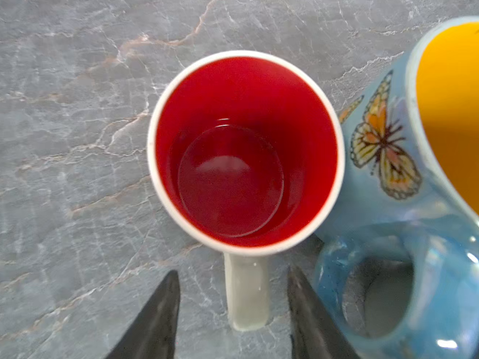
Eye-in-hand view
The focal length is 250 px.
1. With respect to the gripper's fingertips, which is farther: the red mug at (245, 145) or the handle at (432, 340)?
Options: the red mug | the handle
the red mug
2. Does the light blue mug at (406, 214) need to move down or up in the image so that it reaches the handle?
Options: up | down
down
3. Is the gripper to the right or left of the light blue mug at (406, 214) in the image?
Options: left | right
left
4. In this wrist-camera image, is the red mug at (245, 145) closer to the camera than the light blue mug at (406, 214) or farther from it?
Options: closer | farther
farther
